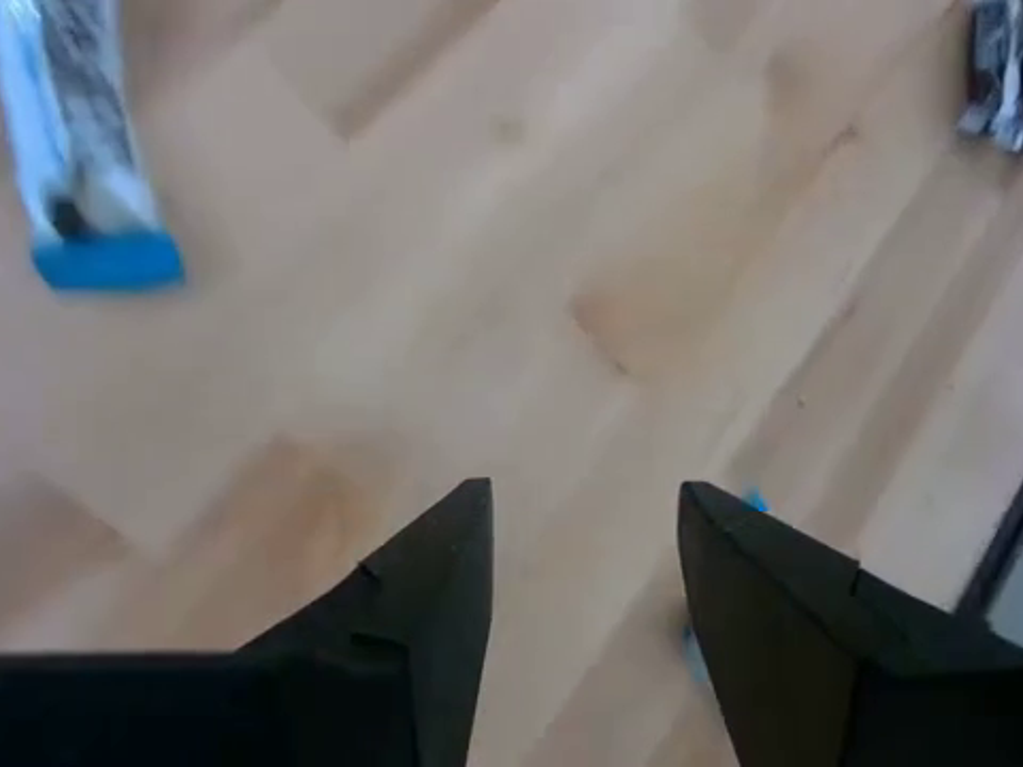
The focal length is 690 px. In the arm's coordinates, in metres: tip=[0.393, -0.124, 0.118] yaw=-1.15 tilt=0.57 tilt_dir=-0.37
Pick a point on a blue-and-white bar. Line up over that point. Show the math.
Blue-and-white bar: pixel (79, 128)
Where the gripper would land: (402, 465)
Error right in the image ~ -0.087 m
Error up in the image ~ 0.088 m
Image right, in the arm's axes = (cos(yaw), sin(yaw)) = (cos(-1.15), sin(-1.15)) = (0.408, -0.913)
Image up, in the arm's axes = (-sin(yaw), cos(yaw)) = (0.913, 0.408)
Move = error right * image right + error up * image up = -0.087 * (0.408, -0.913) + 0.088 * (0.913, 0.408) = (0.045, 0.115) m
New position = tip + move = (0.393, -0.124) + (0.045, 0.115) = (0.438, -0.009) m
Length of the move = sqrt(0.045**2 + 0.115**2) = 0.123 m
Already lined up (within 0.02 m)? 0.123 >= 0.02, so no
